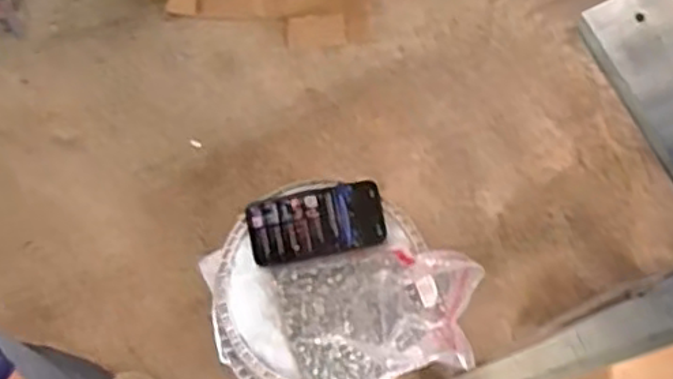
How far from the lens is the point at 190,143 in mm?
1566

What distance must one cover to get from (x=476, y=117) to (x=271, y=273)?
847 millimetres

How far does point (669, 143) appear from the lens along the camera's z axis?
0.77 metres

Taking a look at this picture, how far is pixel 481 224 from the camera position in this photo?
1570 millimetres

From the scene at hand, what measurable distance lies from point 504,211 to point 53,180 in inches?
35.32

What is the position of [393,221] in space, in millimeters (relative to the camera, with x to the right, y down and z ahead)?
(68, 38, 931)

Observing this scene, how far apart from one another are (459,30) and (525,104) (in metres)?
0.21

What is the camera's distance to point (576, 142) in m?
1.62

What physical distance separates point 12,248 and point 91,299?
181 millimetres

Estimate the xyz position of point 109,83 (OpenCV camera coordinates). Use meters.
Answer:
(-0.468, -0.218, 1.594)

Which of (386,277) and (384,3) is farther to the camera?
(384,3)

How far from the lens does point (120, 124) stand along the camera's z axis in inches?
61.52

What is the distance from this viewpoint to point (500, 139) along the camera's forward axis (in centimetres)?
161.7

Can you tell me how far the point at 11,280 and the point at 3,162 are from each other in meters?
0.23

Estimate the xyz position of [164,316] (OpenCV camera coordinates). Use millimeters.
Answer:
(-325, 240, 1467)

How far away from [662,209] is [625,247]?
11.4cm

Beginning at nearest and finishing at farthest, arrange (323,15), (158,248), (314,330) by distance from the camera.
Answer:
(314,330), (158,248), (323,15)

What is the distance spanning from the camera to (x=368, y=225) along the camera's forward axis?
3.004ft

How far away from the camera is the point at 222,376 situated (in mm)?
1435

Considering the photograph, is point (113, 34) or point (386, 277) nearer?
point (386, 277)

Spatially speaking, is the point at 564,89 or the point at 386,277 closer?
the point at 386,277

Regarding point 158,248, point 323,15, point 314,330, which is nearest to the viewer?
point 314,330

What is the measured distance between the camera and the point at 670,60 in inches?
30.70
